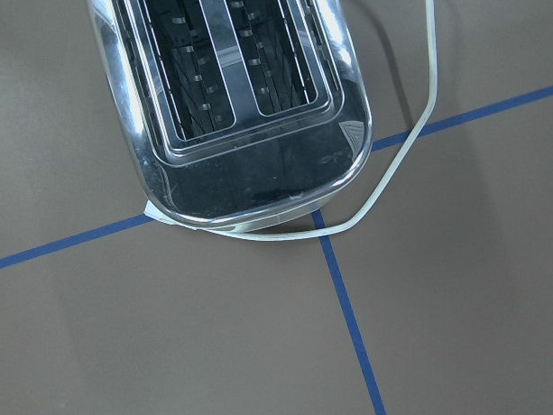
The depth of the point at (509, 217) is 428 mm.
Of the pair the point at (508, 290) and the point at (317, 16), the one farther out is the point at (508, 290).
The point at (350, 139) lies at a distance from the point at (509, 217) of about 267 mm.
